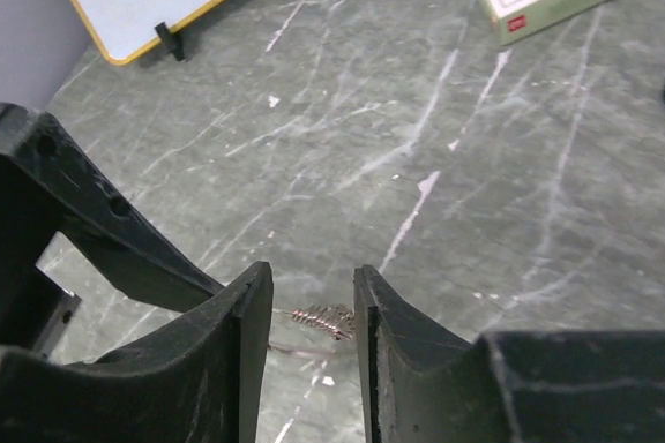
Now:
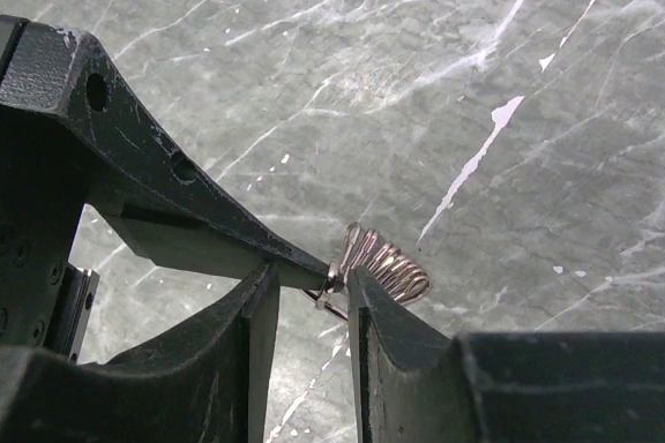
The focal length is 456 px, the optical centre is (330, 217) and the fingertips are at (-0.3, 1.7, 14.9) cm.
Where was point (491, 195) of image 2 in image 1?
[423, 244]
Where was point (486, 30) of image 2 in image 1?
[410, 128]
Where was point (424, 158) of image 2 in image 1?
[372, 223]
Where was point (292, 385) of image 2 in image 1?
[281, 414]
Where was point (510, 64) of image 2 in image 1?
[429, 149]
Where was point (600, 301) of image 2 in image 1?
[511, 316]
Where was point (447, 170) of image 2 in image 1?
[390, 229]
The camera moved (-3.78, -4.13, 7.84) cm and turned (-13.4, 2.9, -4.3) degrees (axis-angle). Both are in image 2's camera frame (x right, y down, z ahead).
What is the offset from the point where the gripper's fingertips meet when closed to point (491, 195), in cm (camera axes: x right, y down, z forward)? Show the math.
Match in image 1: (423, 244)
Lens distortion: small
Corrected for the turn = (423, 244) rotated by (13.4, -2.9, 4.3) degrees = (402, 143)
Parallax in x = 402 - 491 = -89 px
Pixels from centre = 402 - 330 = 72 px
Depth = (focal length × move right - pixels from centre × move ahead) / parallax = (456 × (-3.78) - 72 × 7.84) / (-89) = (-1723.68 - 564.48) / (-89) = -2288.16 / (-89) = 25.7 cm
Right of the camera = (x - centre x) × depth / focal length = (491 - 330) × 25.7 / 456 = 9.1 cm
Down from the camera = (y - centre y) × depth / focal length = (195 - 217) × 25.7 / 456 = -1.2 cm
Offset = (right, down, depth) - fingertips = (9.1, -1.2, 25.7) - (-0.3, 1.7, 14.9) = (9.4, -2.9, 10.8) cm
Between the fingers? no
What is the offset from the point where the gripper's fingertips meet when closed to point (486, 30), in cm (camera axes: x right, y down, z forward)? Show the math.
Match in image 1: (410, 128)
Lens distortion: small
Corrected for the turn = (410, 128) rotated by (13.4, -2.9, 4.3) degrees = (403, 17)
Parallax in x = 403 - 486 = -83 px
Pixels from centre = 403 - 330 = 73 px
Depth = (focal length × move right - pixels from centre × move ahead) / parallax = (456 × (-3.78) - 73 × 7.84) / (-83) = (-1723.68 - 572.32) / (-83) = -2296 / (-83) = 27.7 cm
Right of the camera = (x - centre x) × depth / focal length = (486 - 330) × 27.7 / 456 = 9.5 cm
Down from the camera = (y - centre y) × depth / focal length = (30 - 217) × 27.7 / 456 = -11.4 cm
Offset = (right, down, depth) - fingertips = (9.5, -11.4, 27.7) - (-0.3, 1.7, 14.9) = (9.8, -13.1, 12.8) cm
Between the fingers? no
